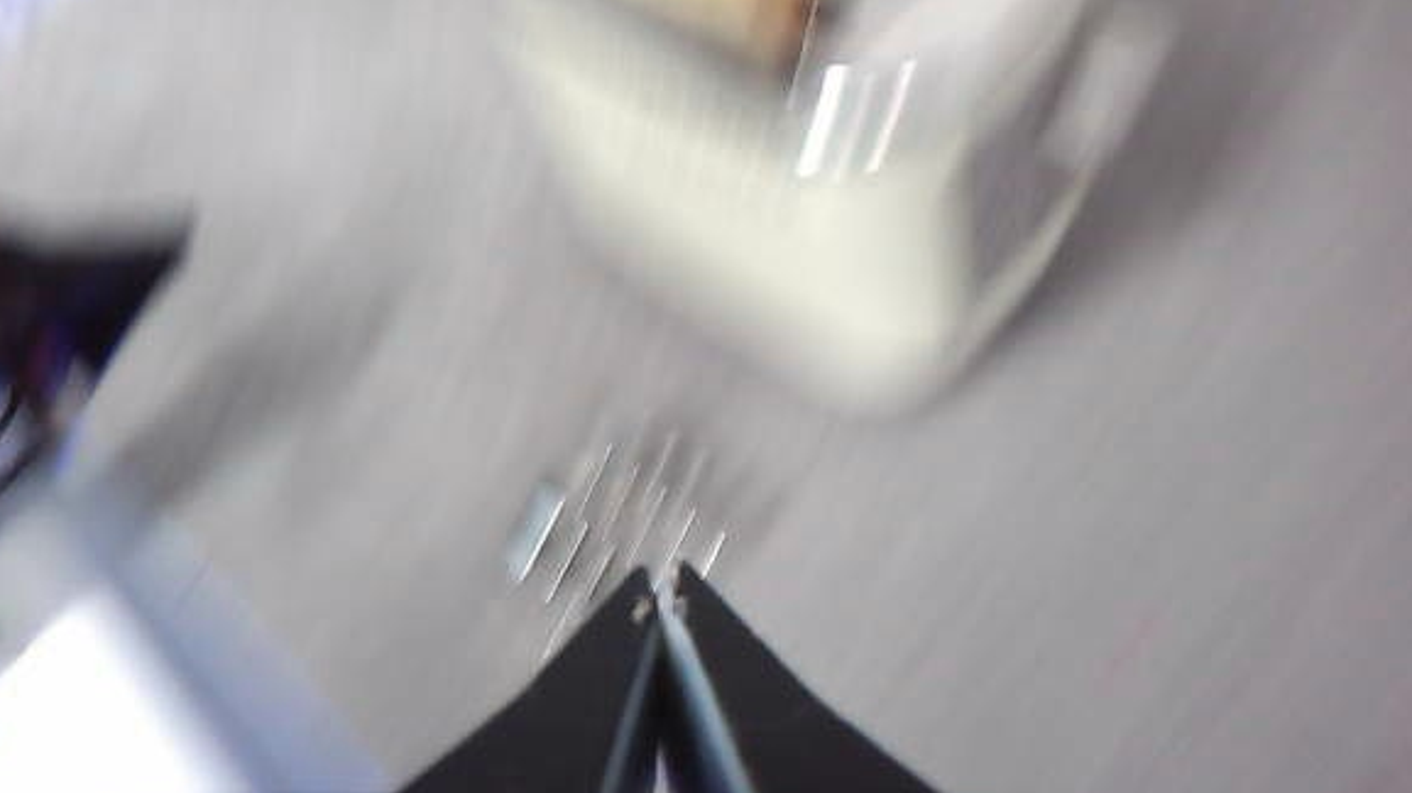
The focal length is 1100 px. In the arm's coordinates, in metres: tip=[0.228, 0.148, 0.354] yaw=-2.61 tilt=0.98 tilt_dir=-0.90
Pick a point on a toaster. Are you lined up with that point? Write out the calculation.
Toaster: at (840, 165)
Going straight down, the gripper lands: below the image
Gap right in the image ≈ 0.028 m
Gap up in the image ≈ 0.243 m
Image right, in the arm's axes = (cos(yaw), sin(yaw)) = (cos(-2.61), sin(-2.61)) = (-0.862, -0.507)
Image up, in the arm's axes = (-sin(yaw), cos(yaw)) = (0.507, -0.862)
Move = gap right × image right + gap up × image up = 0.028 × (-0.862, -0.507) + 0.243 × (0.507, -0.862) = (0.099, -0.224) m
Target = tip + move = (0.228, 0.148) + (0.099, -0.224) = (0.327, -0.076) m
Length of the move = √(0.099² + (-0.224)²) = 0.245 m
Lined up (within 0.02 m)? 0.245 ≥ 0.02, so no
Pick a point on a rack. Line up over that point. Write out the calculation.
Rack: at (620, 493)
Going straight down, the gripper lands: below the image
Gap right in the image ≈ -0.092 m
Gap up in the image ≈ 0.212 m
Image right, in the arm's axes = (cos(yaw), sin(yaw)) = (cos(-2.61), sin(-2.61)) = (-0.862, -0.507)
Image up, in the arm's axes = (-sin(yaw), cos(yaw)) = (0.507, -0.862)
Move = gap right × image right + gap up × image up = -0.092 × (-0.862, -0.507) + 0.212 × (0.507, -0.862) = (0.187, -0.136) m
Target = tip + move = (0.228, 0.148) + (0.187, -0.136) = (0.415, 0.012) m
Length of the move = √(0.187² + (-0.136)²) = 0.231 m
Lined up before the move (within 0.02 m)? 0.231 ≥ 0.02, so no
